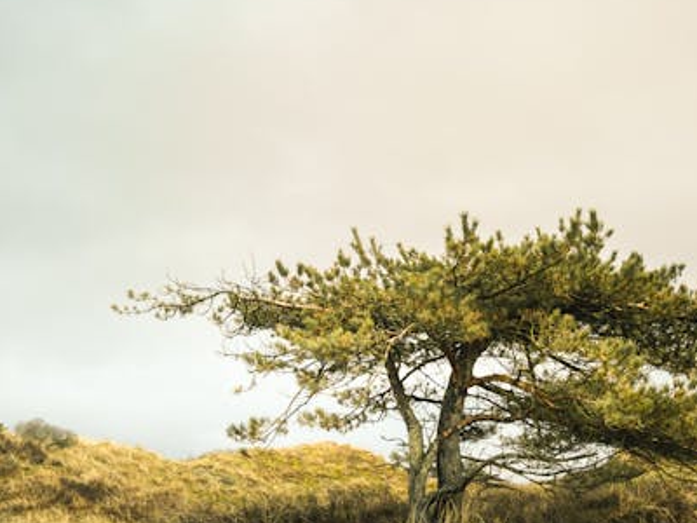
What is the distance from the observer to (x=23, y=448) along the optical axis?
2103 cm

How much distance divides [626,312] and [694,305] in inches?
30.8

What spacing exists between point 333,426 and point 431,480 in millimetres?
16875

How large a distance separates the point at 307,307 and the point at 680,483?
263 inches

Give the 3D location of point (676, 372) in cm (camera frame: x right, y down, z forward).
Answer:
(437, 151, 916)

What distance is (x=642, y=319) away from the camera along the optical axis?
899 centimetres

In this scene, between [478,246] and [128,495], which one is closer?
[478,246]

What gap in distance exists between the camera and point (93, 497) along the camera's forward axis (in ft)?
58.0

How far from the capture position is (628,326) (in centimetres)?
935

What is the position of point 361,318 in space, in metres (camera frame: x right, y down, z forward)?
(0.15, 0.77, 8.72)

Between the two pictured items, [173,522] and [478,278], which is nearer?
[478,278]

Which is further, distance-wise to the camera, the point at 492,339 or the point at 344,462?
the point at 344,462

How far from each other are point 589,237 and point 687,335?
6.99 feet

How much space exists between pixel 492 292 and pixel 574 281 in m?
1.03

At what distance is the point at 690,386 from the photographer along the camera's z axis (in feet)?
24.2

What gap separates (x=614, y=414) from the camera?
7.04 m

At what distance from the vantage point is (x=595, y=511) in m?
10.2

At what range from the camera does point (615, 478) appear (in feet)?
29.8

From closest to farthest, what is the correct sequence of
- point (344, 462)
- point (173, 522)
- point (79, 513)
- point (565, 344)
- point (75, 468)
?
point (565, 344) < point (173, 522) < point (79, 513) < point (75, 468) < point (344, 462)

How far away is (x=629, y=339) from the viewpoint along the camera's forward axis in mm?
9476

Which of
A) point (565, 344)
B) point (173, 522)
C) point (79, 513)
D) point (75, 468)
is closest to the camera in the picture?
point (565, 344)

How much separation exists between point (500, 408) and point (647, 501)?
3060mm

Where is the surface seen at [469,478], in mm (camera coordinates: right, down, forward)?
(1566, 2883, 8701)
